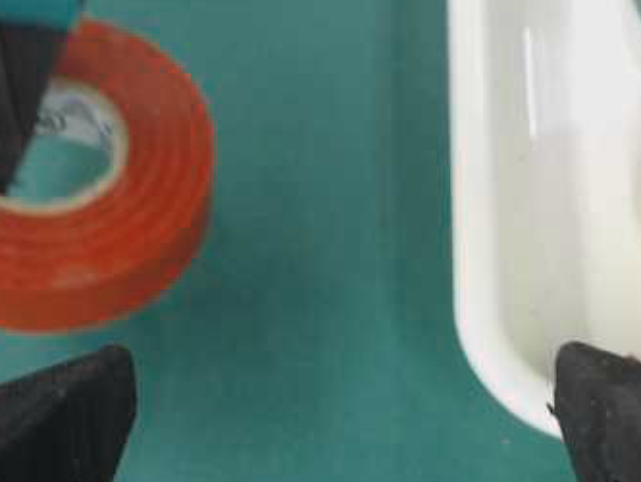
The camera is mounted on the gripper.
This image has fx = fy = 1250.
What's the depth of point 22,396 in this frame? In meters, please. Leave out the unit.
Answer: 0.129
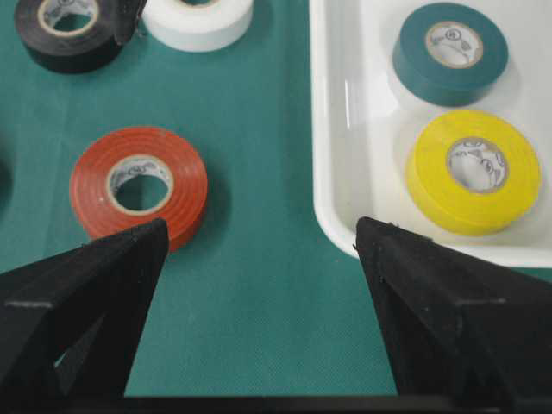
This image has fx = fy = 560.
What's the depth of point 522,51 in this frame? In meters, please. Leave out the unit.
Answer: 0.374
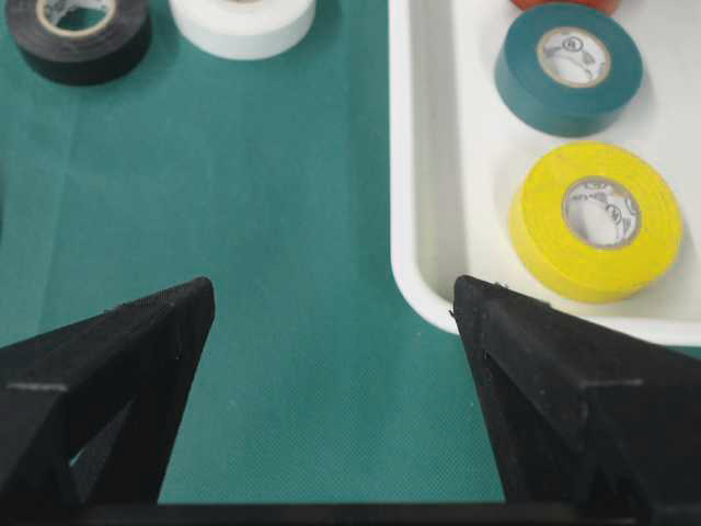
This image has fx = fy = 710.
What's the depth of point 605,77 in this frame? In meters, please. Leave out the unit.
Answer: 0.340
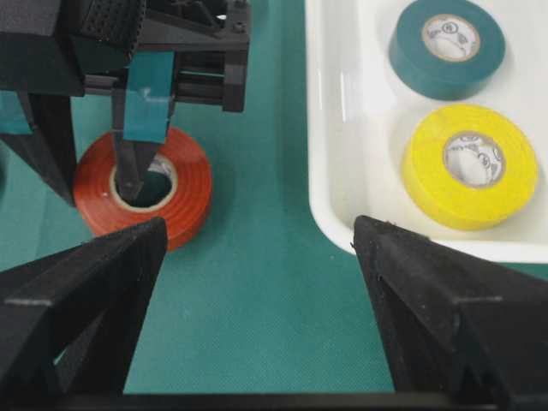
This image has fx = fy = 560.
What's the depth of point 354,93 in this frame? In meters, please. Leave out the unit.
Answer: 0.342
